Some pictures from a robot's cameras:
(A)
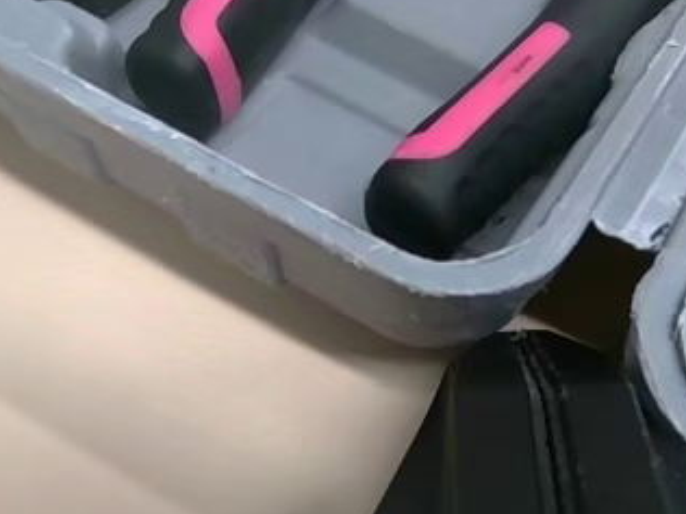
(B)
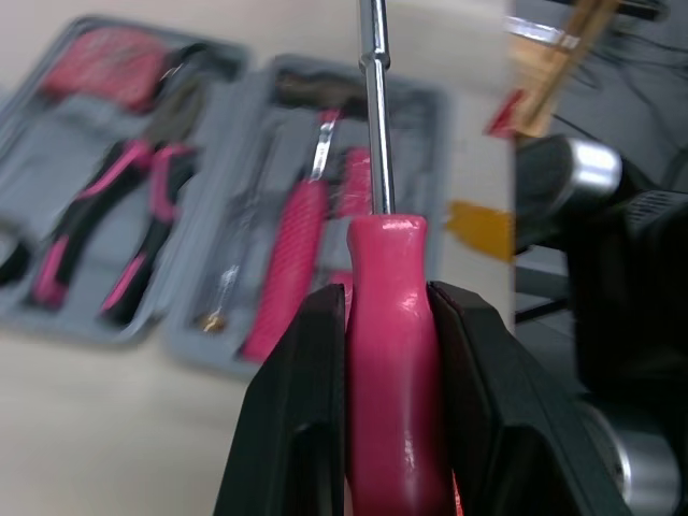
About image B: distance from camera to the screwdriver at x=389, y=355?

approximately 3.1 inches

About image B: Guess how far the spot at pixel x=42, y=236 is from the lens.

approximately 8.0 inches

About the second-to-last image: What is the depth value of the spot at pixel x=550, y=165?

approximately 3.9 inches

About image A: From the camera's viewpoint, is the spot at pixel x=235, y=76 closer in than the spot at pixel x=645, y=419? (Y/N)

N

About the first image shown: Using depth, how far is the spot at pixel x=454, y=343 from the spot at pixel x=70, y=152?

approximately 2.1 inches

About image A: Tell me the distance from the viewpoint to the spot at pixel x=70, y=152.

approximately 4.3 inches

